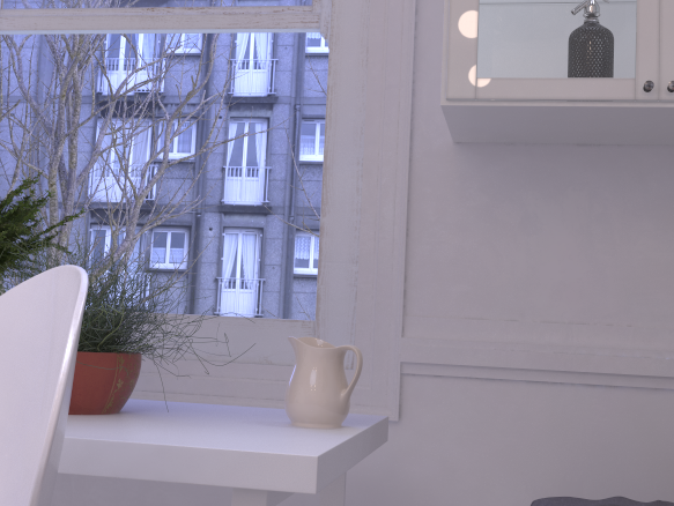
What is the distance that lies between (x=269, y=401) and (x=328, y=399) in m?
0.68

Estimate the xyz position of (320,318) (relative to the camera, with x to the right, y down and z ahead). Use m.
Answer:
(-0.04, 0.15, 2.45)

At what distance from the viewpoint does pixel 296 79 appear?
5.96 meters

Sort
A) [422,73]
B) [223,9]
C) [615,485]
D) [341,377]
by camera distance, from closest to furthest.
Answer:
[341,377] < [615,485] < [422,73] < [223,9]

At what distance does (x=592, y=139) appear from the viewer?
7.46 ft

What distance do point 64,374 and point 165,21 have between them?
1.88 metres

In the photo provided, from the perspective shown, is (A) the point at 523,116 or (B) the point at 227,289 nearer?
(A) the point at 523,116

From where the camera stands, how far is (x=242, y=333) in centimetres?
248

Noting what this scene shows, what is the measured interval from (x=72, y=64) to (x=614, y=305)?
257 cm

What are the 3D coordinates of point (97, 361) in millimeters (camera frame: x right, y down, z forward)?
(-406, 183, 1745)

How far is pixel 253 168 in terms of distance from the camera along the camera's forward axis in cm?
596

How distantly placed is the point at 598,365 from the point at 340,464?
93 centimetres

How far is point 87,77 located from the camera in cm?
619

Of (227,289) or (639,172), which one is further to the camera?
(227,289)

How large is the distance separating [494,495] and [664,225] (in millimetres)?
708

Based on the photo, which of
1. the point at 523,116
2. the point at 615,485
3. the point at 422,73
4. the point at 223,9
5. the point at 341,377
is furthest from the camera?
the point at 223,9

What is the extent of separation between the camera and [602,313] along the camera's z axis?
2300 millimetres

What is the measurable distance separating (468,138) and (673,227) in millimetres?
493

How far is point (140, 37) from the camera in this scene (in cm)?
615

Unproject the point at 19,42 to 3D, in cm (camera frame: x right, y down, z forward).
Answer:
(-198, -131, 629)

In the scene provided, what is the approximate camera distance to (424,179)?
240 centimetres

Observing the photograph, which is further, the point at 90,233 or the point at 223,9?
the point at 90,233

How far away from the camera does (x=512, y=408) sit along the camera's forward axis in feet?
7.60
